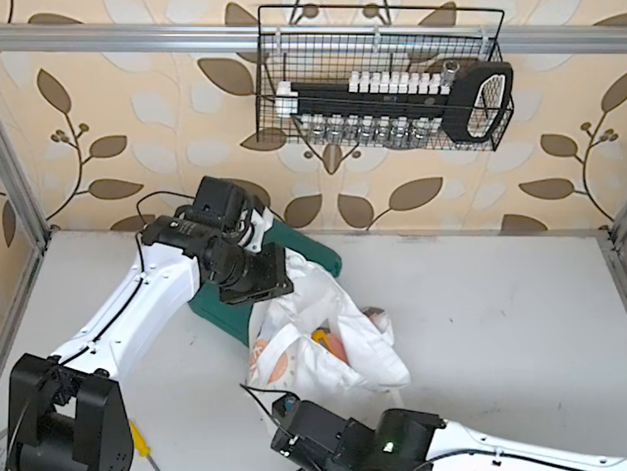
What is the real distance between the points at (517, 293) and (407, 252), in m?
0.223
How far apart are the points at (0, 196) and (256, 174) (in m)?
0.479
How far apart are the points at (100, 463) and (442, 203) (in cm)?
88.9
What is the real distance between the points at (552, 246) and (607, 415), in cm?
37.7
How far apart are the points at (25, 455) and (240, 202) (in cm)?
37.5
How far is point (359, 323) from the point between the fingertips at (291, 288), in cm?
11.3
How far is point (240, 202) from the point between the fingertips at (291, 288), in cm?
19.0
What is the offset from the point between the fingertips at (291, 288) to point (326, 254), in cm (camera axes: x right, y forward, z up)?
6.5, 24.6, 6.8
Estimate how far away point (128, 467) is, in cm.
56.8
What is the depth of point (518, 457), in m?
0.498
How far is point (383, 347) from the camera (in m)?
0.921
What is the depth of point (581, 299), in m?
1.144
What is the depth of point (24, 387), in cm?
51.0
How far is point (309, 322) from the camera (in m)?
1.017
